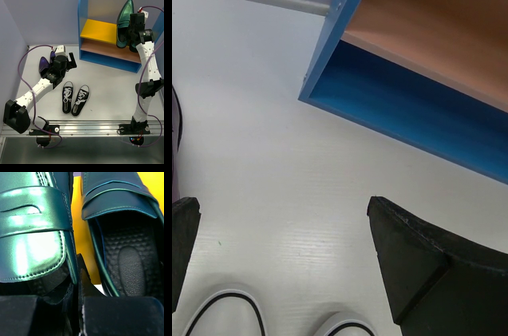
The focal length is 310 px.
[INFO] measured fingertip distance to the black canvas sneakers seen at column 225, row 332: 200 millimetres.
